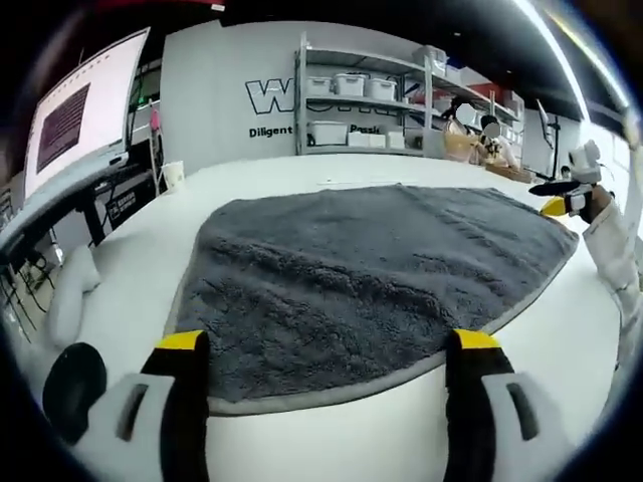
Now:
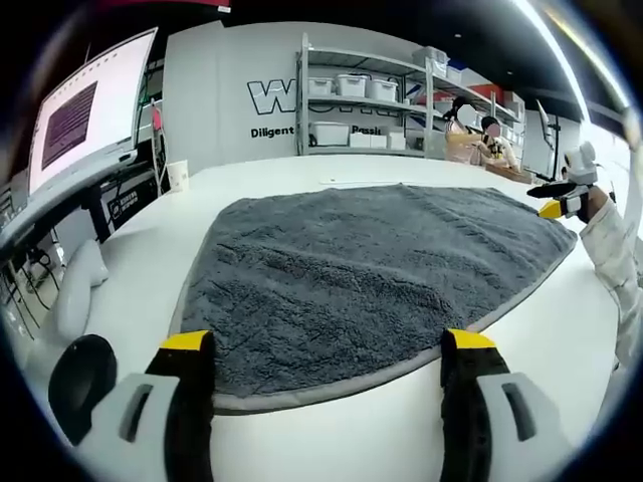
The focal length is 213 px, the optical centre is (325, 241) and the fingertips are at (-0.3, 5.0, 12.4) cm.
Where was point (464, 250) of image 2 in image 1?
[465, 254]
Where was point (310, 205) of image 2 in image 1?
[305, 206]
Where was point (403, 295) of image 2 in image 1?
[401, 301]
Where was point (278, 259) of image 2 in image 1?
[272, 261]
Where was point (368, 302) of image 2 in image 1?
[364, 308]
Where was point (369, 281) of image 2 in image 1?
[365, 285]
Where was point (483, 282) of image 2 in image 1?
[486, 289]
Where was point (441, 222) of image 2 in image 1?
[441, 224]
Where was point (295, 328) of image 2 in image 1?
[288, 332]
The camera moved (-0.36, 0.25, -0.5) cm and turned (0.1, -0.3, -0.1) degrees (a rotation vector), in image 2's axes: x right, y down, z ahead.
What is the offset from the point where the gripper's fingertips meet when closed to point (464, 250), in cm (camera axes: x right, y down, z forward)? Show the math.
Same point in image 1: (465, 254)
Lens distortion: too large to triangulate
Depth by eye ≈ 20.0 cm
Right of the camera ≈ 15.5 cm
Down from the camera ≈ 1.1 cm
Offset = (right, down, depth) - fingertips = (15.5, 1.1, 20.0) - (-0.3, 5.0, 12.4) = (15.8, -3.9, 7.6) cm
Would the fingertips close on that exact spot? no
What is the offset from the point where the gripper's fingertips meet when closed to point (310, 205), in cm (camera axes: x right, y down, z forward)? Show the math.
Same point in image 1: (305, 206)
Lens distortion: small
With the camera's turn undone = (305, 206) rotated by (-0.1, 0.3, 0.1) degrees = (306, 206)
Disparity in x = 306 - 310 = -4 px, too small to triangulate
Depth by eye ≈ 30.7 cm
Right of the camera = (x - centre x) · depth / focal length = (310 - 325) · 30.7 / 213 = -2.2 cm
Down from the camera = (y - centre y) · depth / focal length = (205 - 241) · 30.7 / 213 = -5.2 cm
Offset = (right, down, depth) - fingertips = (-2.2, -5.2, 30.7) - (-0.3, 5.0, 12.4) = (-1.9, -10.2, 18.3) cm
Would the fingertips close on that exact spot? no
